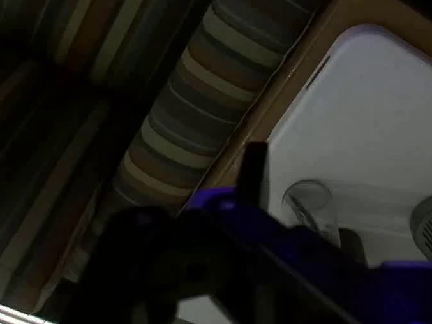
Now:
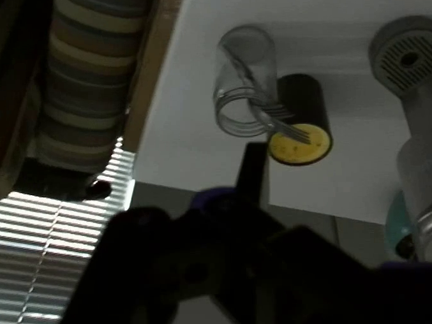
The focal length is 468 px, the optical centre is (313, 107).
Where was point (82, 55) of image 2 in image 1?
[149, 181]
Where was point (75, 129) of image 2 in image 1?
hidden
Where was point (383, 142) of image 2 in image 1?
hidden
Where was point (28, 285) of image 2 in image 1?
out of view
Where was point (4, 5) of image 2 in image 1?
[83, 124]
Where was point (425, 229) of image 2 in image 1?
out of view
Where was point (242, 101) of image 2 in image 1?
hidden
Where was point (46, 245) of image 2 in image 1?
out of view
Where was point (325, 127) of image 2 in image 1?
hidden
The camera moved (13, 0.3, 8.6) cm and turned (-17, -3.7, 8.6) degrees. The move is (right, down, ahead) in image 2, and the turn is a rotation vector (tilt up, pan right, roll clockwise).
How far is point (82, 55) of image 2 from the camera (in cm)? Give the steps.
Match in image 1: (149, 181)
Lens distortion: small
With the camera's turn undone = (149, 181) rotated by (17, 3.7, -8.6) degrees = (186, 62)
Parallax in x = 186 - 82 = 104 px
Pixels from centre = 186 - 313 = -127 px
Depth = (focal length * move right - pixels from centre * move ahead) / parallax = (468 * 13 - (-127) * 8.6) / 104 = (6084 - (-1092.2)) / 104 = 7176.2 / 104 = 69.0 cm
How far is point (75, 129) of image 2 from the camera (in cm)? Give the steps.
Match in image 1: hidden, so can't triangulate
Depth ≈ 77.7 cm
